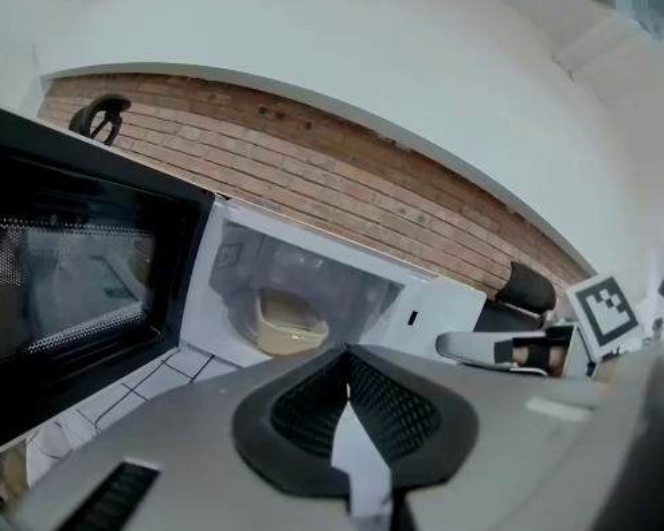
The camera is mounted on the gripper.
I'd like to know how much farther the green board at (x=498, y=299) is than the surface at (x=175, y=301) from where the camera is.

No green board in view, so I can't say.

Point to any container.

(x=288, y=321)

Where along the depth axis is the surface at (x=507, y=359), counting from the camera?

Approximately 131 millimetres.

